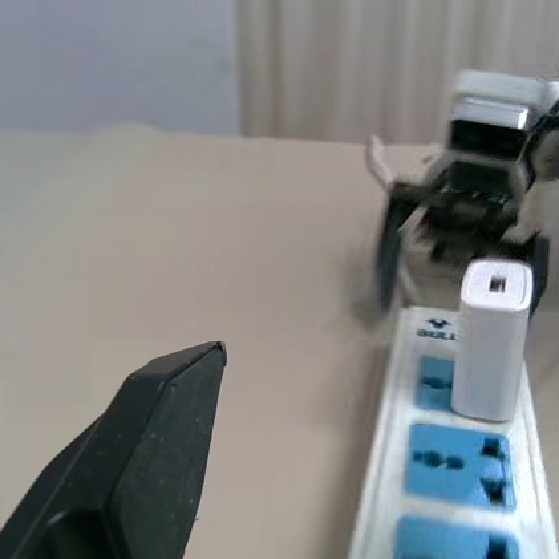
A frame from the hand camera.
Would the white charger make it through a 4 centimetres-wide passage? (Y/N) Y
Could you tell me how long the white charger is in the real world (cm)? about 6.7 centimetres
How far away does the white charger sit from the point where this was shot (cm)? about 18.8 centimetres
